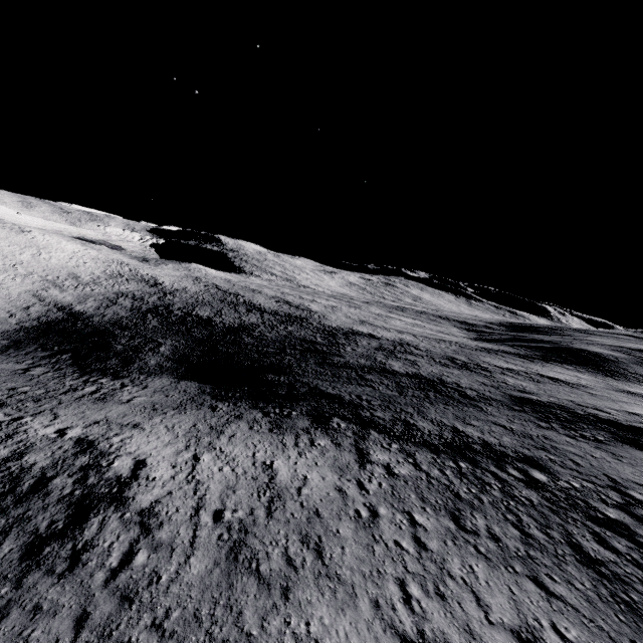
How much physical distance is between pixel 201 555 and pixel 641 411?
143 ft

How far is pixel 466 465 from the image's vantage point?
63.7 feet

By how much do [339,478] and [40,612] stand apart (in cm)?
1174

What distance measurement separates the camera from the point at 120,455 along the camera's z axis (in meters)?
17.7

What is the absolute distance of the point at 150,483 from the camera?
15016 mm

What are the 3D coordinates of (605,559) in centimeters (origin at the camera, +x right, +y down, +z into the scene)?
(1117, 935, 1265)

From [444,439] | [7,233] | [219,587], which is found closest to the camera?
[219,587]

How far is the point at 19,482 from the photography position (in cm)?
1427

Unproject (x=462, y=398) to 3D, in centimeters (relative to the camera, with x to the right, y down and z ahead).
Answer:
(1467, 799, 3341)

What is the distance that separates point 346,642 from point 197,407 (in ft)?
72.8

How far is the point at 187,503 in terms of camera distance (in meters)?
13.7

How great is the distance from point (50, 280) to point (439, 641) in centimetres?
8991

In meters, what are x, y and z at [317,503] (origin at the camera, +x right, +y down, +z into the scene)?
(-0.16, 8.18, 14.42)

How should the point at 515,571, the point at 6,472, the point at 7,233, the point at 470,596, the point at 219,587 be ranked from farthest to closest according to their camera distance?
the point at 7,233 > the point at 6,472 > the point at 515,571 > the point at 470,596 > the point at 219,587

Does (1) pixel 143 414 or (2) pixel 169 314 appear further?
(2) pixel 169 314

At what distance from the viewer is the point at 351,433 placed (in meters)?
22.9

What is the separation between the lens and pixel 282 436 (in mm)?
21891

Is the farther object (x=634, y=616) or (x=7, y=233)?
(x=7, y=233)

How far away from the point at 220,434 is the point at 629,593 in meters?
20.5

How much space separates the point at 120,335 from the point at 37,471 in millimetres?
44049

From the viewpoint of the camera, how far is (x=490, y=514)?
14.8 m

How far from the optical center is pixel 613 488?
17.8 meters

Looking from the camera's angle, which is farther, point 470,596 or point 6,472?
point 6,472
